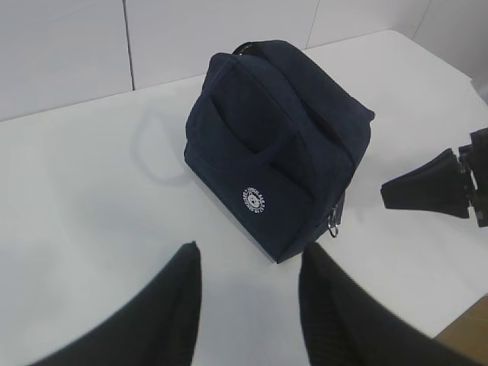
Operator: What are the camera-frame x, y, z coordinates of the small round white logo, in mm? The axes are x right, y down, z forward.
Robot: (11, 32, 429)
